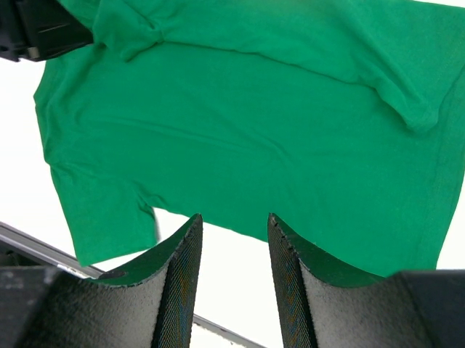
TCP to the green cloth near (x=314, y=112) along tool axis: 20 centimetres
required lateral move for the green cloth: Right
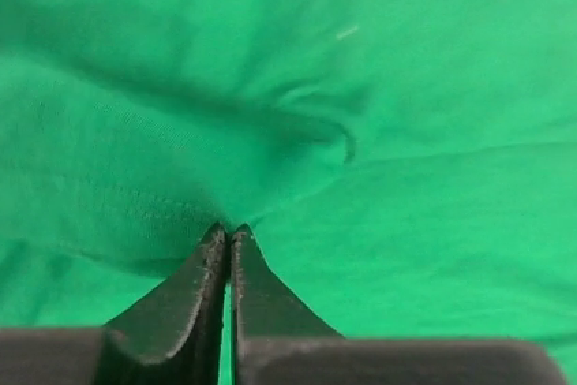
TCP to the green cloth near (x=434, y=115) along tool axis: 8 centimetres
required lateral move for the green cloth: Right
